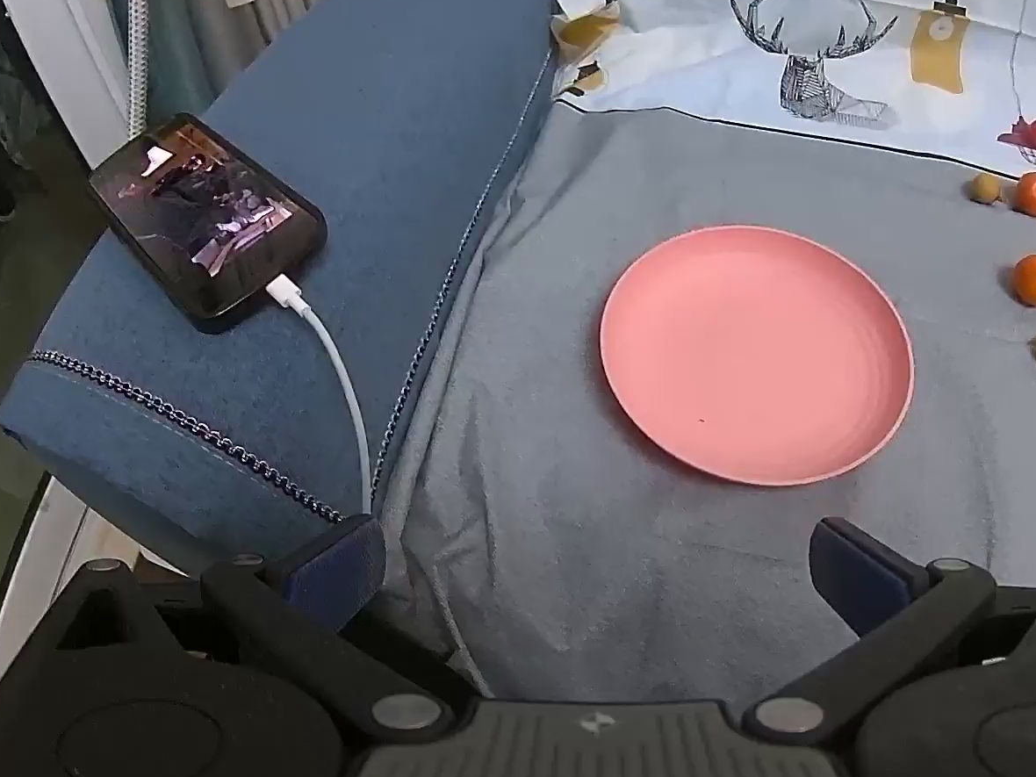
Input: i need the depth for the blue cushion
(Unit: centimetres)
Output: 37.6
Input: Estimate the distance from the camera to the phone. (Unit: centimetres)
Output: 27.0
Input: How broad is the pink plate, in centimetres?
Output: 20.1
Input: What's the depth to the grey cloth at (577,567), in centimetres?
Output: 33.9
